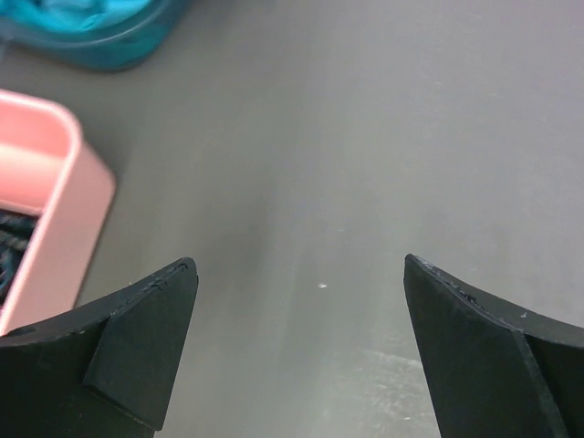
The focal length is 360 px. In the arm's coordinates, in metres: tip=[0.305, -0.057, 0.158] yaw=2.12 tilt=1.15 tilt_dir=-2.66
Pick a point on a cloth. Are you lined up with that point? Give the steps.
Cloth: at (56, 15)
Where the gripper would land, going straight down: (278, 291)
Offset right in the image ≈ -0.160 m
Offset up in the image ≈ 0.180 m
Image right, in the arm's axes = (cos(yaw), sin(yaw)) = (cos(2.12), sin(2.12)) = (-0.522, 0.853)
Image up, in the arm's axes = (-sin(yaw), cos(yaw)) = (-0.853, -0.522)
Move = offset right × image right + offset up × image up = -0.160 × (-0.522, 0.853) + 0.180 × (-0.853, -0.522) = (-0.070, -0.230) m
New position = tip + move = (0.305, -0.057) + (-0.070, -0.230) = (0.235, -0.287) m
Length of the move = √((-0.070)² + (-0.230)²) = 0.240 m
Lined up (within 0.02 m)? 0.240 ≥ 0.02, so no
